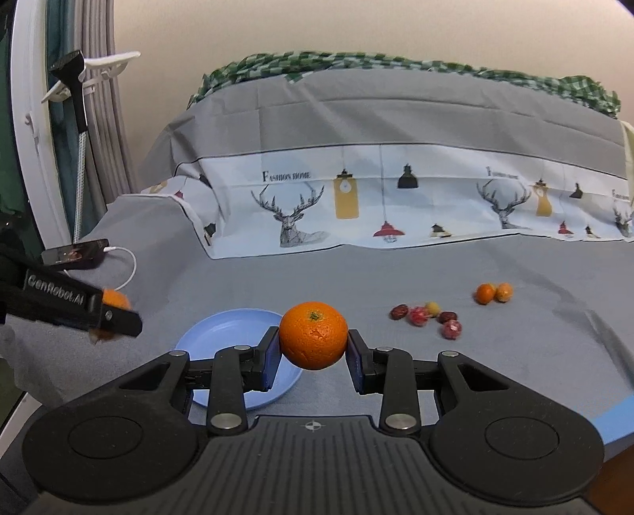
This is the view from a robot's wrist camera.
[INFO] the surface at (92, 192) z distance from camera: 31.5 in
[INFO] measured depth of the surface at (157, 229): 21.1 in
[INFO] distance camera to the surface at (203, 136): 29.0 in
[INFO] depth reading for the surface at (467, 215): 29.4 in
